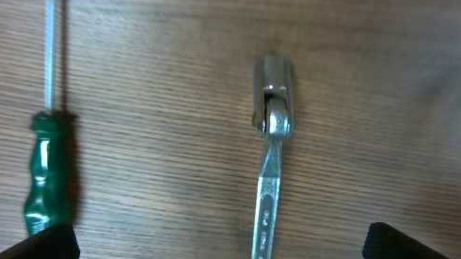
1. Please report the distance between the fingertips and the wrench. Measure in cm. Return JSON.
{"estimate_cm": 5.1}
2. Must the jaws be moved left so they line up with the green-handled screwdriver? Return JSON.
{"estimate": true}
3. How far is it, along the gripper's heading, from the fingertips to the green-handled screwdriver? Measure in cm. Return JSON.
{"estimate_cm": 4.5}
